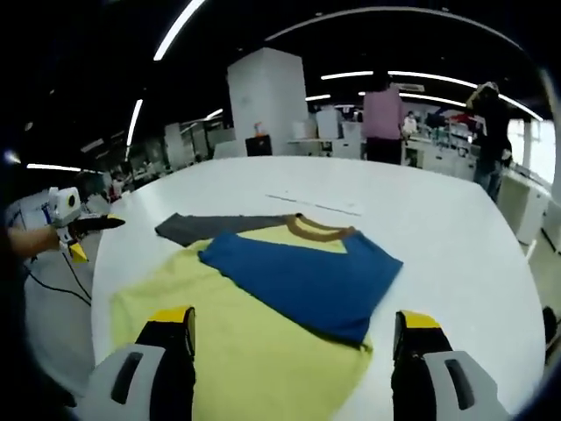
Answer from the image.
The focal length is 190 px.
- need distance the blue sleeve seen at column 302, row 275 to the collar seen at column 314, row 231
I need it in inches.
= 4.6
- which of the collar seen at column 314, row 231 and the blue sleeve seen at column 302, row 275 does the camera see from farther away
= collar
- If you stretched a string from the spot at column 308, row 203 straight to the spot at column 157, row 185, how long would it be in inches?
= 51.5
- What distance separates the spot at column 156, row 144 from the spot at column 323, row 193 in inches?
= 210.6
- Please report the distance between the lens and the spot at column 156, row 144. I need it in inches.
= 146.3
- i need the depth for the spot at column 308, row 203
I need it in inches.
= 18.6
- Taking 30 in as the threshold, is the spot at column 190, row 253 beyond it from the camera? (yes/no)
= no
- the depth at the spot at column 323, row 193 in inches?
= 20.6
